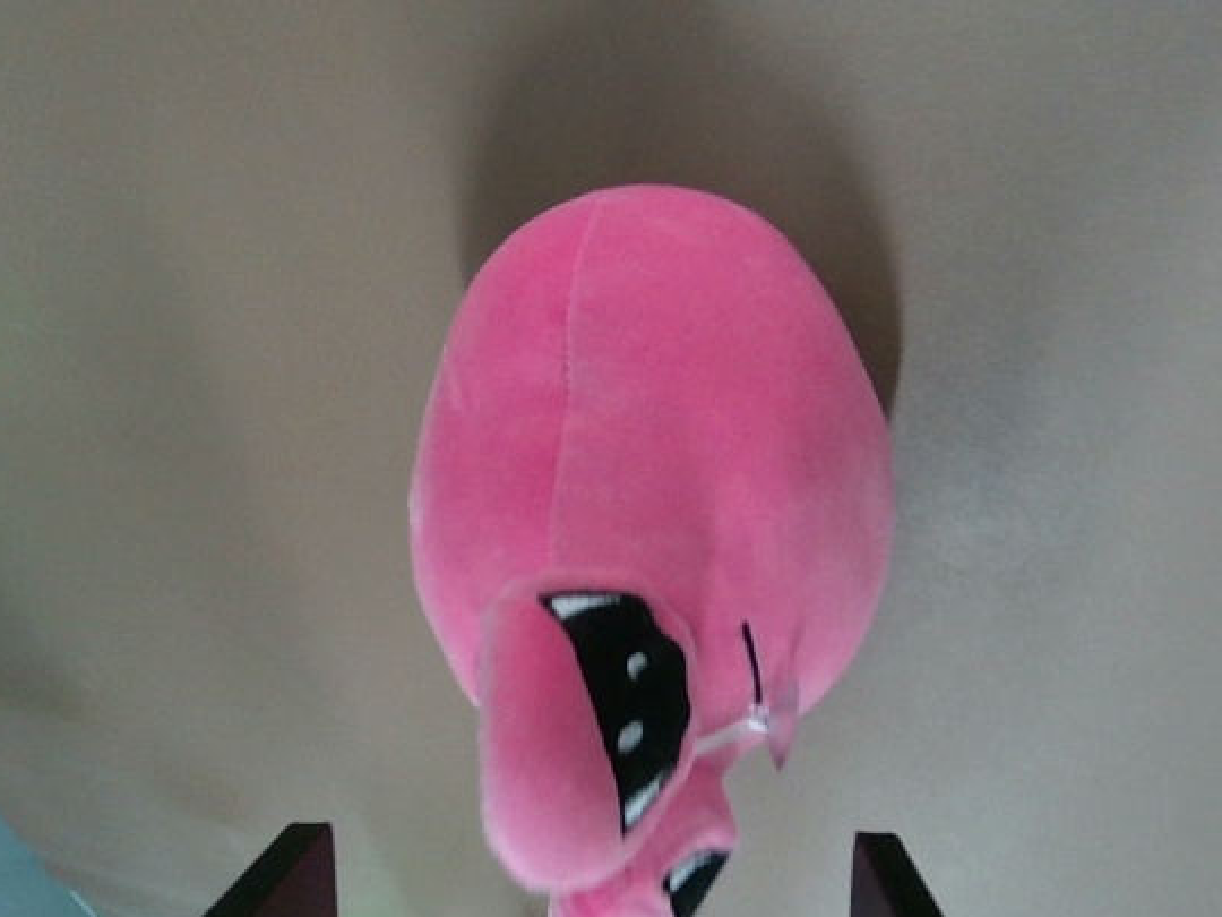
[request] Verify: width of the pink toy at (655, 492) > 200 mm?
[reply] no
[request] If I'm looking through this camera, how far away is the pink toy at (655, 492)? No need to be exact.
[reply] ~194 mm
